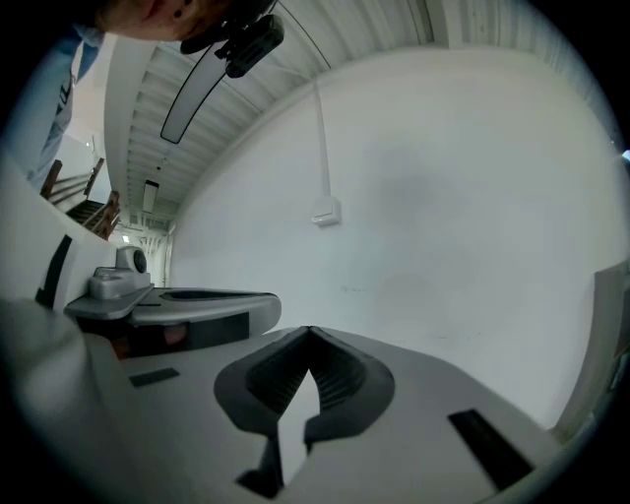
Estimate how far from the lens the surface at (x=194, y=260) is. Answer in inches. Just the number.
48.4

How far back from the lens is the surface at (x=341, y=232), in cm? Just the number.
47.4

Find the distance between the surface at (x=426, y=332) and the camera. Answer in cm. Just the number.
29.9

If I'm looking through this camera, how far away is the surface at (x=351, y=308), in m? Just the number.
0.419

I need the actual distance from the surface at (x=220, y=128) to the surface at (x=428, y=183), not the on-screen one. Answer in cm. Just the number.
174.9

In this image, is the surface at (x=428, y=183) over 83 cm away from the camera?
nope

